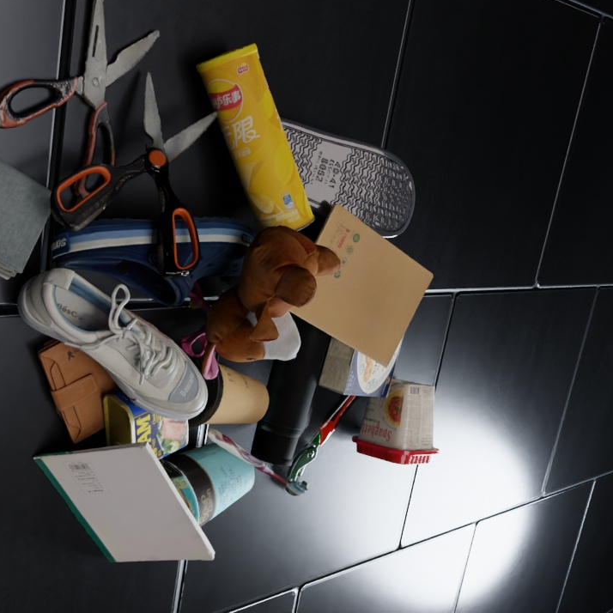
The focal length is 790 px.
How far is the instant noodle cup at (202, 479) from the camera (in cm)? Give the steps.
Edge pixels: (171, 454), (212, 519)
Actual size parallel to the image plane ≈ 10.0 cm
Size in pixels = √((212 − 171)² + (519 − 454)²) = 77 px
Distance from the camera = focal length × actual size / size in pixels = 790 × 10.0 / 77 = 102.6 cm
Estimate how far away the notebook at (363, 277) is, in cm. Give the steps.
Edge pixels: (316, 239), (422, 298)
Actual size parallel to the image plane ≈ 15.9 cm
Size in pixels = √((422 − 316)² + (298 − 239)²) = 121 px
Distance from the camera = focal length × actual size / size in pixels = 790 × 15.9 / 121 = 103.8 cm
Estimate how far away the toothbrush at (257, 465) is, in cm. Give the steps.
Edge pixels: (207, 433), (305, 492)
Actual size parallel to the image plane ≈ 15.0 cm
Size in pixels = √((305 − 207)² + (492 − 433)²) = 114 px
Distance from the camera = focal length × actual size / size in pixels = 790 × 15.0 / 114 = 103.9 cm
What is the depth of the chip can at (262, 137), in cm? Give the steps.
Edge pixels: (228, 52), (291, 229)
Actual size parallel to the image plane ≈ 21.7 cm
Size in pixels = √((291 − 228)² + (229 − 52)²) = 188 px
Distance from the camera = focal length × actual size / size in pixels = 790 × 21.7 / 188 = 91.2 cm
